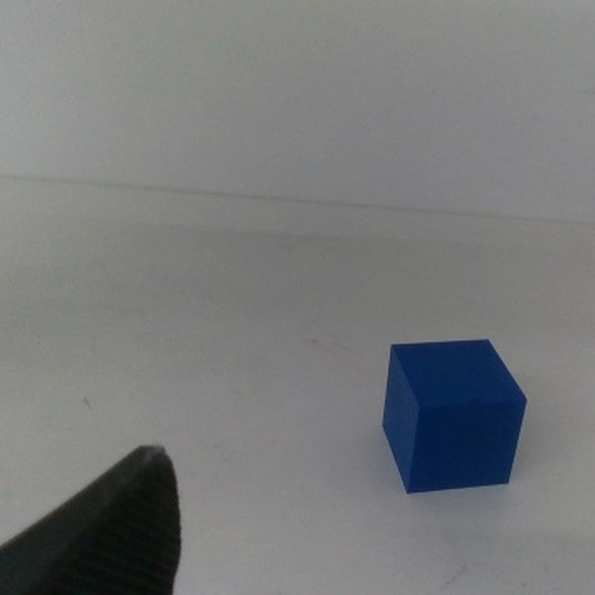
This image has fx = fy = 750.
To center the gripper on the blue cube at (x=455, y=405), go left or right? right
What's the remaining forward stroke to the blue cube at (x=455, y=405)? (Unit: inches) 7.5 inches
